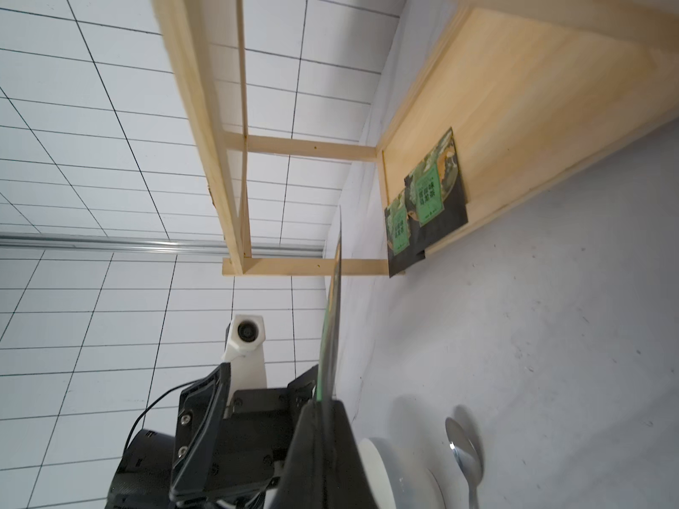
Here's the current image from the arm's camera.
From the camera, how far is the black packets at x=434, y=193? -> About 10.9 in.
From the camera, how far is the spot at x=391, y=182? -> About 14.9 in.
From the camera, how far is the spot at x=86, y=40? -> About 15.7 in.
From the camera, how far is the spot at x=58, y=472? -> About 20.3 in.
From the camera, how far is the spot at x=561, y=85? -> About 6.9 in.
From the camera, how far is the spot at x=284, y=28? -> About 16.9 in.
